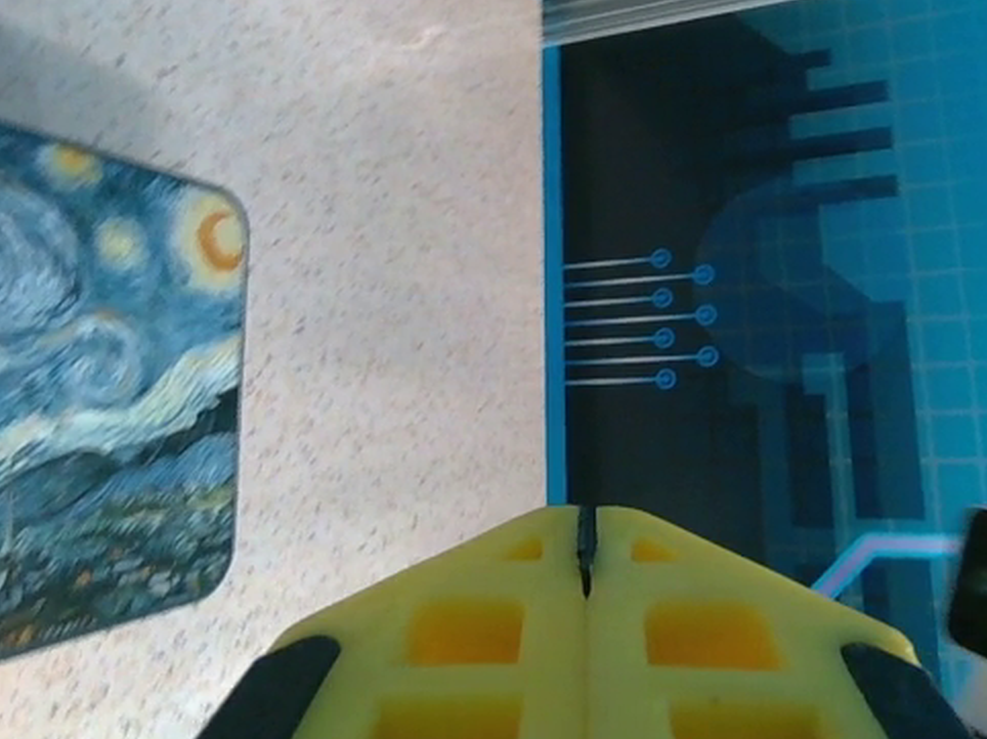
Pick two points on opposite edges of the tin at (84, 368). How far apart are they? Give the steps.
Actual size ≈ 12.8 cm
Opposite edges: (84, 146), (84, 633)
Size in pixels = 633 − 146 = 487 px
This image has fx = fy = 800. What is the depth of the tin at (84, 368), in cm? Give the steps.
Depth = focal length × actual size / size in pixels = 800 × 12.8 / 487 = 21.0 cm
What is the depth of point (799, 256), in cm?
69.8
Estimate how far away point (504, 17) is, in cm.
67.9
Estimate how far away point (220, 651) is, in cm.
33.5
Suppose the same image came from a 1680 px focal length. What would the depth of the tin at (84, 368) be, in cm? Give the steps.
Depth = focal length × actual size / size in pixels = 1680 × 12.8 / 487 = 44.2 cm
